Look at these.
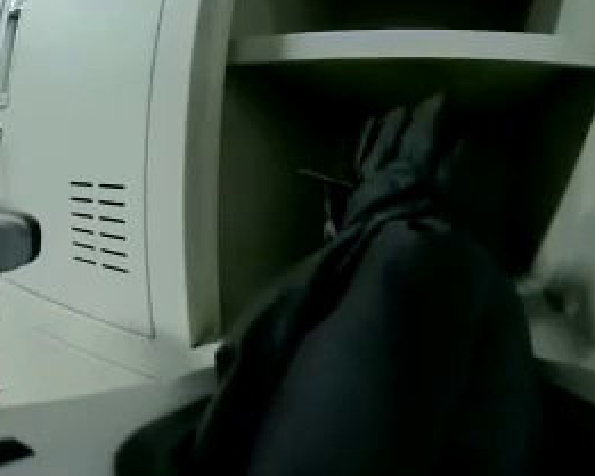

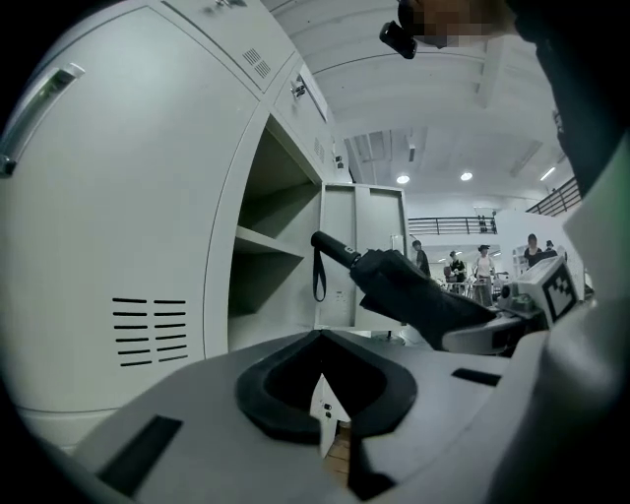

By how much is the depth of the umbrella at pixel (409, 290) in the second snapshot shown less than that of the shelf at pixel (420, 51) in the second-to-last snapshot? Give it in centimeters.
2.5

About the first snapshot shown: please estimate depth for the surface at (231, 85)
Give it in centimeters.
24.7

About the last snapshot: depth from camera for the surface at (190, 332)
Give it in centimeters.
10.7

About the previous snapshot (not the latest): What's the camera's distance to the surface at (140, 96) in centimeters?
20.9

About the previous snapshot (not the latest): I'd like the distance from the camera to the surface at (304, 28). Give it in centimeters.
36.1

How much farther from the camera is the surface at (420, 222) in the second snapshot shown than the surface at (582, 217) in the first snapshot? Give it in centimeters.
483.7

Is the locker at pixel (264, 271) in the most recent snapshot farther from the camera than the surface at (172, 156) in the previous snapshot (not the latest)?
yes

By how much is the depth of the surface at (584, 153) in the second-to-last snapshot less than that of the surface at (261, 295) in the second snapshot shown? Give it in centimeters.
26.7

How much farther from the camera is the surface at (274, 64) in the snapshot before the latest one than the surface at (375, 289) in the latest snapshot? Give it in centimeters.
5.3

